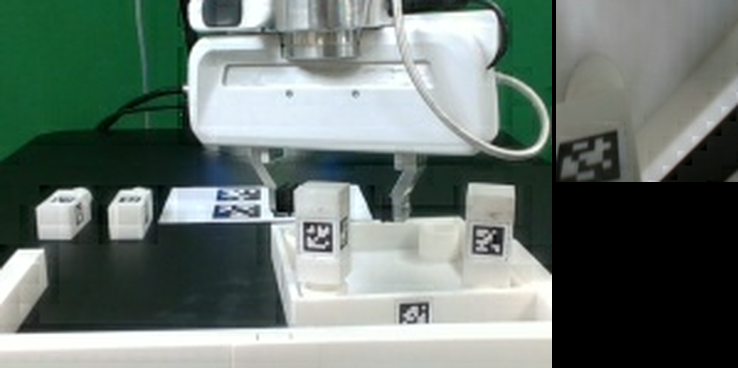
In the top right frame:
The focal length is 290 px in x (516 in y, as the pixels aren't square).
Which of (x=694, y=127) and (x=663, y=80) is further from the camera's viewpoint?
(x=663, y=80)

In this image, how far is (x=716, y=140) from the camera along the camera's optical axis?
171 mm

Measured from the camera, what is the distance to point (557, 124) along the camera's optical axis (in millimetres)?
105

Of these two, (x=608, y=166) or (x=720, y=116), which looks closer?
(x=608, y=166)

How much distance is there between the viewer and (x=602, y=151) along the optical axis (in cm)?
9.1

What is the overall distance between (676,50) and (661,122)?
0.023m

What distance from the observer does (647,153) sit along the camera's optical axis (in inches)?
5.52

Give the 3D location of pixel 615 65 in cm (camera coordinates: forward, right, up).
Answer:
(14.9, -1.6, 0.7)

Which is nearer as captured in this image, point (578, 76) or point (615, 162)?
point (615, 162)

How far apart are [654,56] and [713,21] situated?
3.1 cm

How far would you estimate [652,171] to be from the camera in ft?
0.442

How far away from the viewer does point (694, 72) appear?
15.7cm

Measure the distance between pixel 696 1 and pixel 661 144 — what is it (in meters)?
0.045

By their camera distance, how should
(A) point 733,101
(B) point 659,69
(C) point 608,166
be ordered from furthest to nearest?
1. (B) point 659,69
2. (A) point 733,101
3. (C) point 608,166

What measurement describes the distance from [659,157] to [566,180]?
0.198 feet

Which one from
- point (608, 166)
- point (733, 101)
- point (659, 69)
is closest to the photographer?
point (608, 166)

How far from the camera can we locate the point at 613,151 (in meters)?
0.090

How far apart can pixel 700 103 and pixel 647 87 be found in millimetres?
30

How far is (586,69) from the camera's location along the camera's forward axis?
0.138m

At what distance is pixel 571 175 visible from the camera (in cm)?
8.3

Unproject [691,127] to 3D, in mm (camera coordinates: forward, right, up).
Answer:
(133, 19, -9)

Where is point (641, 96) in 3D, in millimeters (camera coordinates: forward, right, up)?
(155, -3, -2)

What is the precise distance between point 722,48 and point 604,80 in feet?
0.200
